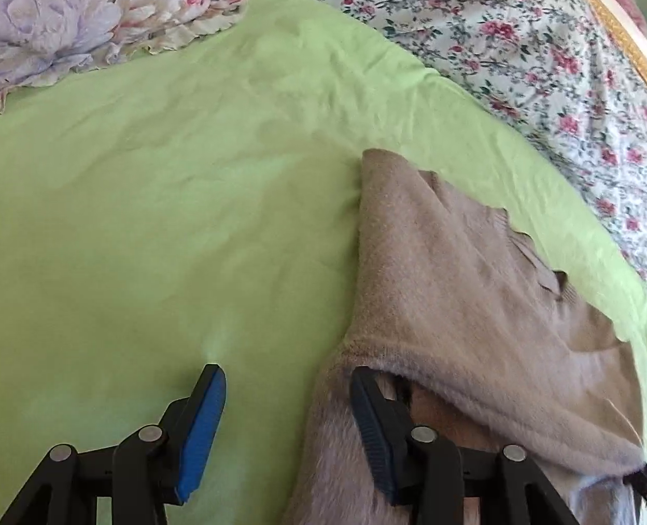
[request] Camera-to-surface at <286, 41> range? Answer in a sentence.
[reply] In this image, the depth of the surface at <286, 41> is roughly 30.6 cm.
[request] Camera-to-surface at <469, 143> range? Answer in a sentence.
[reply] In this image, the depth of the surface at <469, 143> is roughly 36.9 cm.
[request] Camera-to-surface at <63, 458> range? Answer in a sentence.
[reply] In this image, the depth of the surface at <63, 458> is roughly 5.0 cm.
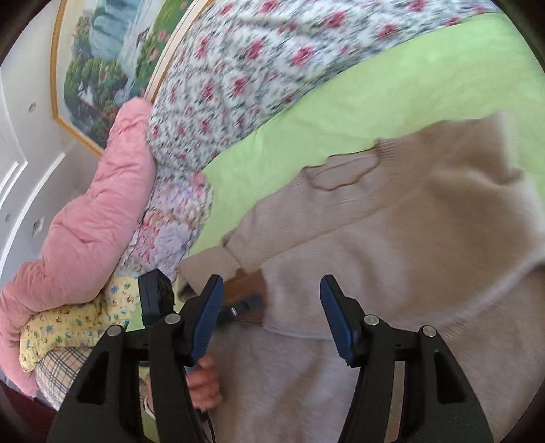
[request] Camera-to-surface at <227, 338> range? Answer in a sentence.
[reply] In this image, the depth of the surface at <227, 338> is roughly 29.0 cm.
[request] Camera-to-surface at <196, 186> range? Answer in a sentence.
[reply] In this image, the depth of the surface at <196, 186> is roughly 70.4 cm.
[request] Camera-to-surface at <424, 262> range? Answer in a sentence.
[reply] In this image, the depth of the surface at <424, 262> is roughly 14.5 cm.
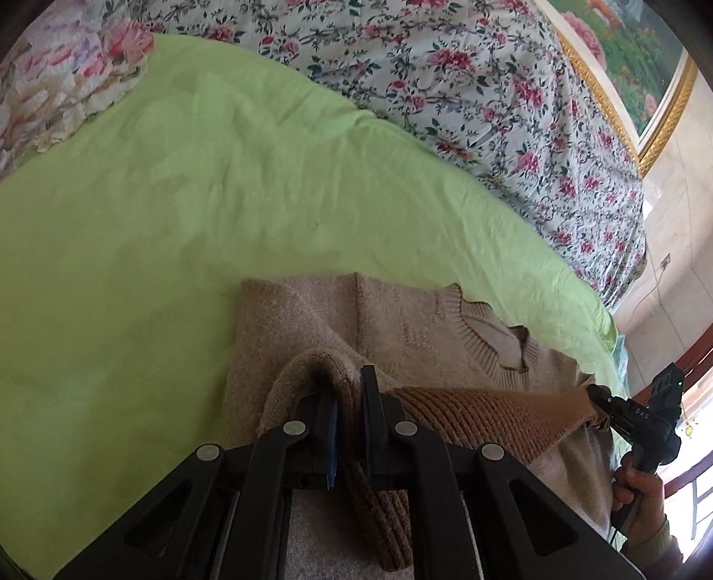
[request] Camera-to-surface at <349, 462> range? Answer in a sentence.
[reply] In this image, the depth of the surface at <349, 462> is roughly 8.3 cm.
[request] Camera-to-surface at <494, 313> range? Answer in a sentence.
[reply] In this image, the depth of the surface at <494, 313> is roughly 28.2 cm.
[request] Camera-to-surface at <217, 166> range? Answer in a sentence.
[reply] In this image, the depth of the surface at <217, 166> is roughly 19.1 cm.
